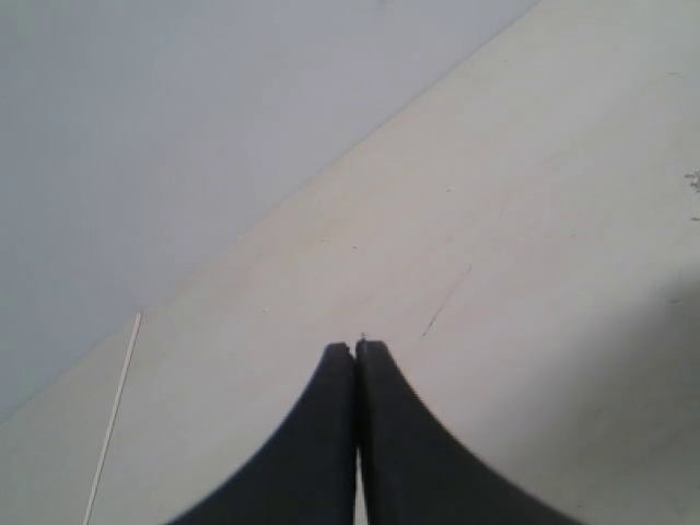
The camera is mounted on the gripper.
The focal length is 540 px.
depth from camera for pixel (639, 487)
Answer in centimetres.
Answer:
23.5
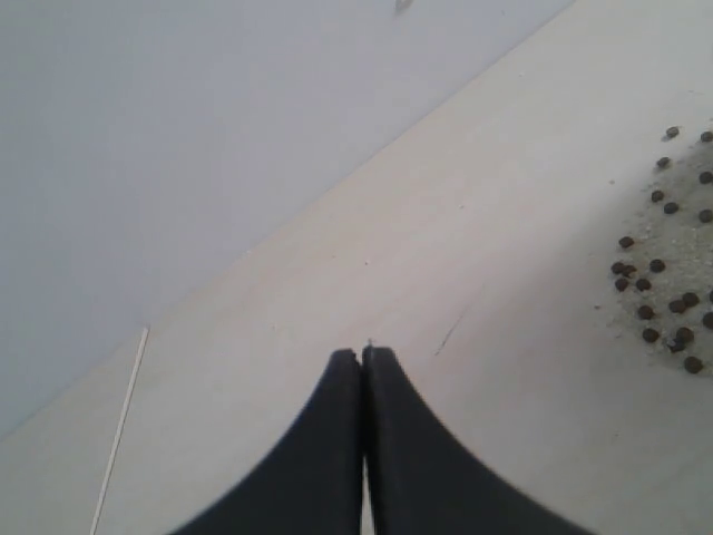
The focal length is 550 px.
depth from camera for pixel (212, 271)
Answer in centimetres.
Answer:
71.6
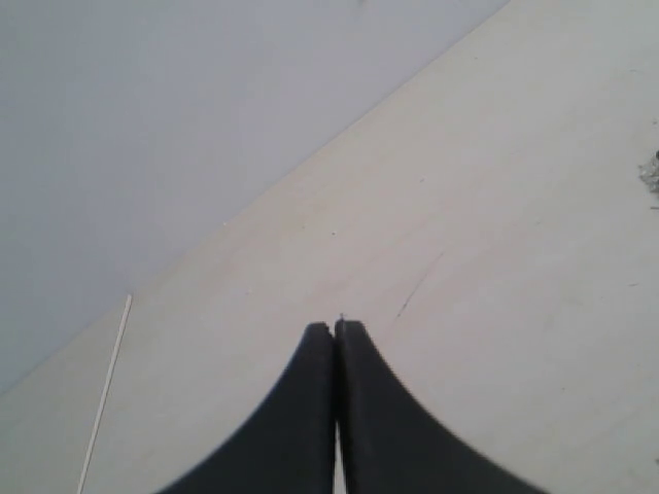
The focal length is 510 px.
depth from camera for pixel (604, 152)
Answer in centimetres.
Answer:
36.5
